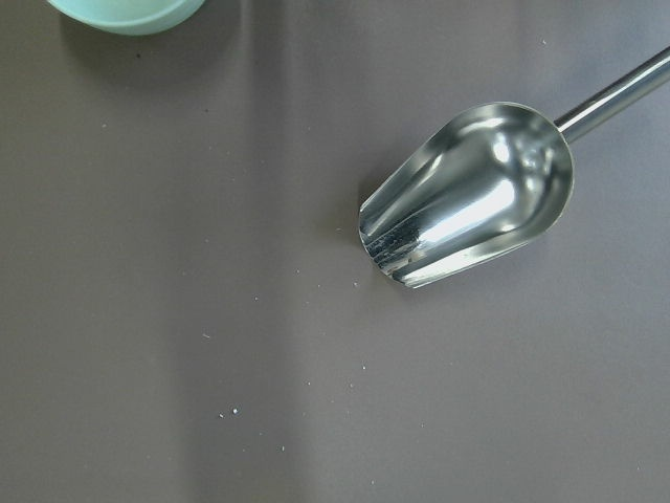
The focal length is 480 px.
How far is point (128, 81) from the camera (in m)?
0.359
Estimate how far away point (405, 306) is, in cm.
36.0
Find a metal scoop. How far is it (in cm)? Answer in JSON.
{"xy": [472, 193], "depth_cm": 33.7}
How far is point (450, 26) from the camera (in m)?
0.353
